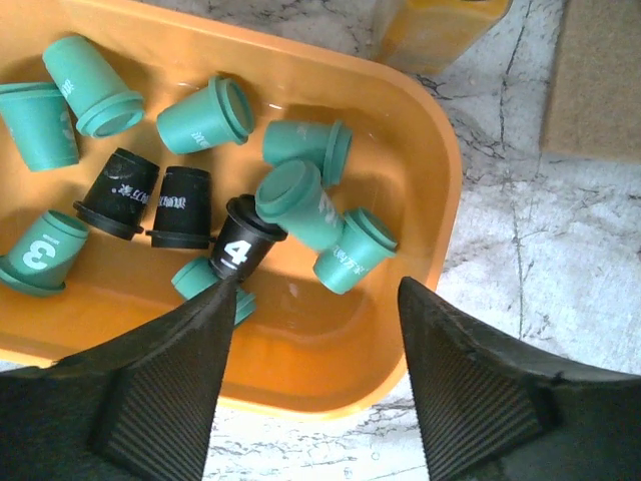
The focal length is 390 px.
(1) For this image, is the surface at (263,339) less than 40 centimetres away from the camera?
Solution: yes
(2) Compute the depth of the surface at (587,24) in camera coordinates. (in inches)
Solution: It's about 8.6 inches away.
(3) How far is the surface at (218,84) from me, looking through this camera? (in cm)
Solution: It's about 19.4 centimetres away.
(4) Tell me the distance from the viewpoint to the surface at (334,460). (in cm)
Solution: Somewhere near 26.1 centimetres.
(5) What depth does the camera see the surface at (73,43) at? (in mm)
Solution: 188 millimetres or so.
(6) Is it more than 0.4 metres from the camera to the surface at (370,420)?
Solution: no
